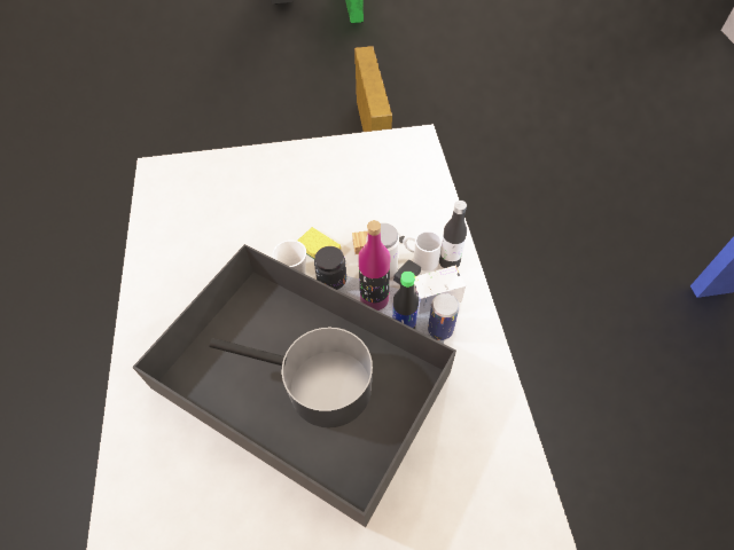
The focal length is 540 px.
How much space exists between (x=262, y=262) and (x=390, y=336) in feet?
1.268

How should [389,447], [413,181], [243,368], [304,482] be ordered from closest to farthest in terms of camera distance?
[304,482] → [389,447] → [243,368] → [413,181]

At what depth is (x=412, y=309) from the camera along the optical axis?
4.065 ft

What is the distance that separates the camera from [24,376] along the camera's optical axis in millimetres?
2132

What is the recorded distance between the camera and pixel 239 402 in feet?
4.123

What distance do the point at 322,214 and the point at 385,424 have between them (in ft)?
2.161

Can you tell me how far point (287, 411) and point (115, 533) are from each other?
42.1 centimetres

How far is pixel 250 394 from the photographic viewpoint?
1.268 m

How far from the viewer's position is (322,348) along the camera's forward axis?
1309 mm

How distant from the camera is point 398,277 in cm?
142.1

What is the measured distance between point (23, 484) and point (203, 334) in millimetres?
1129

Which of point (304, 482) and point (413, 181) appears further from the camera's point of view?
point (413, 181)

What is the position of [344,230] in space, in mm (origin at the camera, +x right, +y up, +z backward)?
(-65, 128, -1551)

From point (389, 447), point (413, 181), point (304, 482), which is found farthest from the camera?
point (413, 181)

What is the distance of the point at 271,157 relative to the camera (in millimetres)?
1729

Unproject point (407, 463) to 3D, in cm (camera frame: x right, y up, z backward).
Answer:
(8.9, -41.4, -117.5)

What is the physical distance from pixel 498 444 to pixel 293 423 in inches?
18.31

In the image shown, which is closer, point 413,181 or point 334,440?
point 334,440

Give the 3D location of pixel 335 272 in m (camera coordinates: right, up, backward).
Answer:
(-0.080, 0.007, -1.365)

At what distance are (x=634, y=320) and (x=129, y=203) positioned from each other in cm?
239.5

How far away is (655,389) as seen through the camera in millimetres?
2062

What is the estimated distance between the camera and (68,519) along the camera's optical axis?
1.828 m

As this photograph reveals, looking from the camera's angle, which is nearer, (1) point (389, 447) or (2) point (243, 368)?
(1) point (389, 447)
